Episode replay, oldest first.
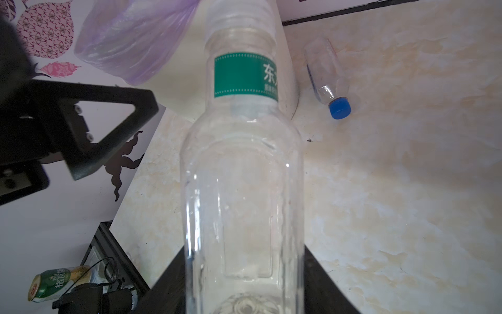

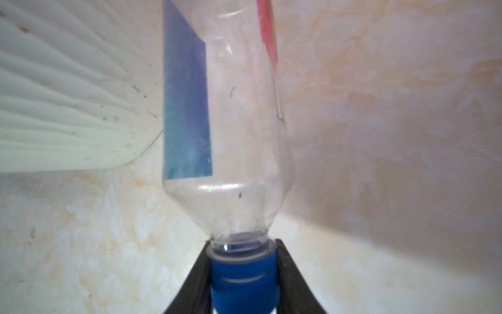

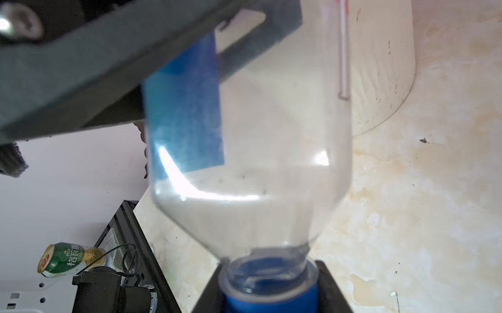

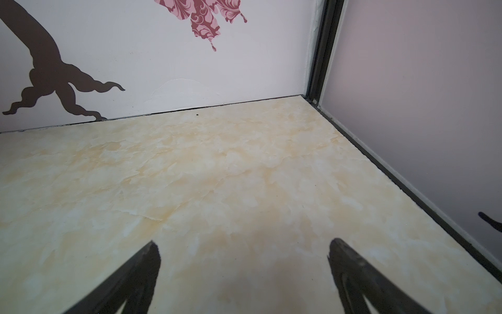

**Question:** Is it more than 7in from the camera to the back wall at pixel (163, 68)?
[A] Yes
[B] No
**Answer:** [A] Yes

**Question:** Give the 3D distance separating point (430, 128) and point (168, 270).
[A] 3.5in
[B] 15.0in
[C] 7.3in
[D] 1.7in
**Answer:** [B] 15.0in

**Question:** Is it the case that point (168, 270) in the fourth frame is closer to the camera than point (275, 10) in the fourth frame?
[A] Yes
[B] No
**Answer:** [A] Yes

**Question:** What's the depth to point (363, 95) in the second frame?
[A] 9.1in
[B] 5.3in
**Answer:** [B] 5.3in

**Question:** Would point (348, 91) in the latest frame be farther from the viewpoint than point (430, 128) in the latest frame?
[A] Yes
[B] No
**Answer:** [A] Yes

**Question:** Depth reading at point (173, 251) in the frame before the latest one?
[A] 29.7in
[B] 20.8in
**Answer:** [B] 20.8in

